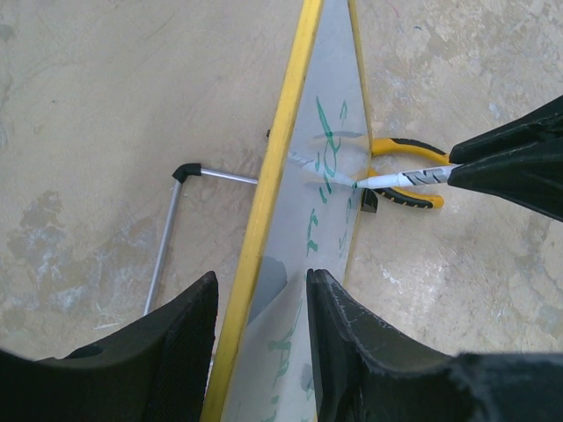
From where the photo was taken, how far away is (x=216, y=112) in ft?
1.100

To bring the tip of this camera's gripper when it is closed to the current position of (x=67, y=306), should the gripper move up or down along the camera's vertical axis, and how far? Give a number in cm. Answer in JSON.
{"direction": "down", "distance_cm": 5.1}

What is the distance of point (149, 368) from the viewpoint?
0.072 m

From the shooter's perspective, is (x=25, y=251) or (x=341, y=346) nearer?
(x=341, y=346)

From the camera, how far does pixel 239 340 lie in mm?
100

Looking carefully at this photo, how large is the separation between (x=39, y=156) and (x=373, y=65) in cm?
30.6

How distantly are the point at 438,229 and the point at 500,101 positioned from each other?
14.0 cm

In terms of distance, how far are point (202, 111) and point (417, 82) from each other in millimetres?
199

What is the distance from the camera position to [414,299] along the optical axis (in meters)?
0.319

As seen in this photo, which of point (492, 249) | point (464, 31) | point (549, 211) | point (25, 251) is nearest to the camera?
point (549, 211)

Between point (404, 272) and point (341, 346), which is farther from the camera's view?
point (404, 272)

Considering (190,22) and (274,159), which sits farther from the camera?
(190,22)

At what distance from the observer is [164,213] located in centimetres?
31.9

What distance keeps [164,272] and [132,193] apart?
0.071 meters

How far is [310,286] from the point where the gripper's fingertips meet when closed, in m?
0.019

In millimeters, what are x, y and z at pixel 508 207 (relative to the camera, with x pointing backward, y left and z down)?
(-336, -205, -3)

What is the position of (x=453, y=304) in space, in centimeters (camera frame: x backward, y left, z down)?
(-32.0, -14.8, 8.1)

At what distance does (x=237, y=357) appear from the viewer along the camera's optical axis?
100mm

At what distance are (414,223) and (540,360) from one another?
310 mm

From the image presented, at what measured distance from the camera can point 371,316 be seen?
10.2 centimetres

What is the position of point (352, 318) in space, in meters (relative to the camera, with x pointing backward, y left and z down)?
(-0.099, -0.019, 0.029)

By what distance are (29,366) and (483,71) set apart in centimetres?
41.2

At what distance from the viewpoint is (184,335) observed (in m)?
0.096

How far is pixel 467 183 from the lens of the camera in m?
0.212

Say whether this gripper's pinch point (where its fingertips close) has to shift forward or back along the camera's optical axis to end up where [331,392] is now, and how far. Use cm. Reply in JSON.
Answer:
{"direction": "back", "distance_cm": 3.9}

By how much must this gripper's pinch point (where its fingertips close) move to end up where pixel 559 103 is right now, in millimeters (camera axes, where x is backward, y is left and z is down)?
(-36, -144, -79)

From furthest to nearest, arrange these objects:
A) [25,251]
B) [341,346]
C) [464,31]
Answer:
[464,31], [25,251], [341,346]
